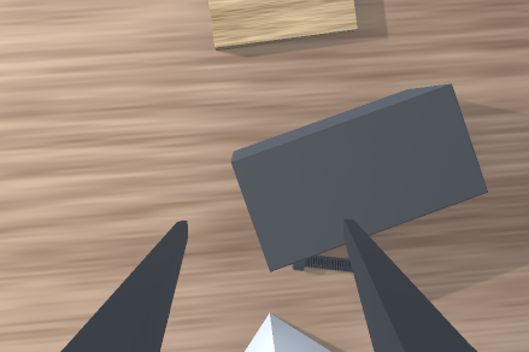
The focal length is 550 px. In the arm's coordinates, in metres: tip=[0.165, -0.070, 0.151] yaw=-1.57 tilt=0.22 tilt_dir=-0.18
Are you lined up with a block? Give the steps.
Block: at (282, 10)
Spot straight below the gripper: (255, 176)
Offset right in the picture ≈ 0.017 m
Offset up in the picture ≈ 0.086 m
Picture right, in the arm's axes = (cos(yaw), sin(yaw)) = (cos(-1.57), sin(-1.57)) = (0.001, -1.000)
Picture up, in the arm's axes = (-sin(yaw), cos(yaw)) = (1.000, 0.001)
Move = offset right × picture right + offset up × picture up = 0.017 × (0.001, -1.000) + 0.086 × (1.000, 0.001) = (0.086, -0.017) m
Goal = tip + move = (0.165, -0.070) + (0.086, -0.017) = (0.251, -0.087) m
Length of the move = √(0.086² + (-0.017)²) = 0.088 m
Lined up (within 0.02 m)? 0.088 ≥ 0.02, so no
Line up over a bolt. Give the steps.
Bolt: at (324, 263)
Spot straight below the gripper: (255, 176)
Offset right in the picture ≈ 0.040 m
Offset up in the picture ≈ -0.058 m
Picture right, in the arm's axes = (cos(yaw), sin(yaw)) = (cos(-1.57), sin(-1.57)) = (0.001, -1.000)
Picture up, in the arm's axes = (-sin(yaw), cos(yaw)) = (1.000, 0.001)
Move = offset right × picture right + offset up × picture up = 0.040 × (0.001, -1.000) + (-0.058) × (1.000, 0.001) = (-0.058, -0.040) m
Goal = tip + move = (0.165, -0.070) + (-0.058, -0.040) = (0.107, -0.110) m
Length of the move = √((-0.058)² + (-0.040)²) = 0.070 m
Lined up before moving (within 0.02 m)? 0.070 ≥ 0.02, so no
